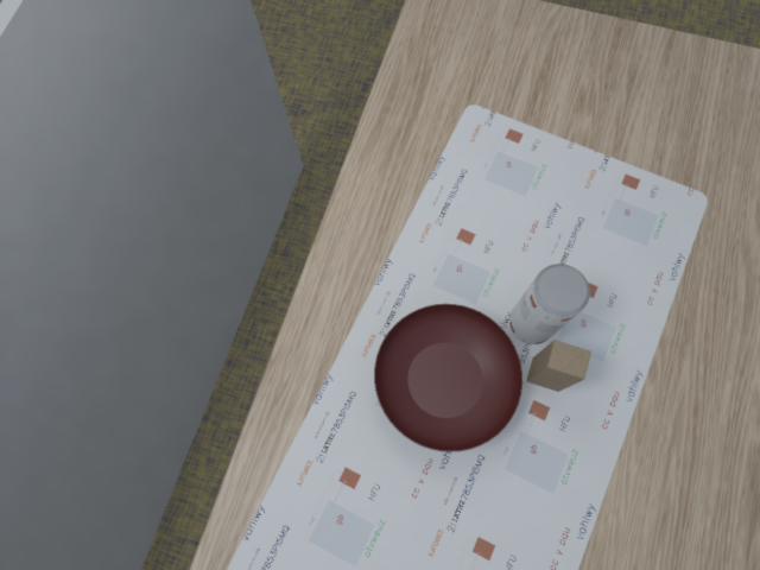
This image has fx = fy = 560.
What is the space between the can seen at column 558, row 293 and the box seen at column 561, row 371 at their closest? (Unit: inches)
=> 0.6
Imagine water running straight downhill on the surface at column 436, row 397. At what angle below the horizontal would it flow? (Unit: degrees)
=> 0
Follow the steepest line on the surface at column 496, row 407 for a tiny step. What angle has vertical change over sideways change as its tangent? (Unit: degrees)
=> 33
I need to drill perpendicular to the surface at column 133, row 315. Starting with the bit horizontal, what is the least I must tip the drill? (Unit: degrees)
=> 0
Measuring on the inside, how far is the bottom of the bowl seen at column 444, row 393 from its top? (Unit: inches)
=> 1.4
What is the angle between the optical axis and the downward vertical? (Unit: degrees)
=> 18
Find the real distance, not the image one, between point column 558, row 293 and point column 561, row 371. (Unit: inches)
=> 3.0
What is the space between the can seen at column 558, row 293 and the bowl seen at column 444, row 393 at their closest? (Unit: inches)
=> 0.6
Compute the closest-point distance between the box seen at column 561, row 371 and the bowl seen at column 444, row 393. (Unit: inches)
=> 0.5
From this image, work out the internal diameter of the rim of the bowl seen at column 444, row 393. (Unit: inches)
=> 6.2
